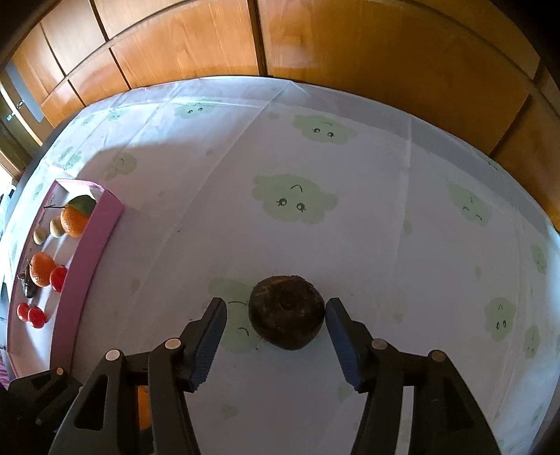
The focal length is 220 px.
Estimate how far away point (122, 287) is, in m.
0.145
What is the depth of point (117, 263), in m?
0.153
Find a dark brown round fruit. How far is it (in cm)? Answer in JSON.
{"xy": [286, 312], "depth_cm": 11.4}
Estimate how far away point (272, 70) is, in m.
0.249
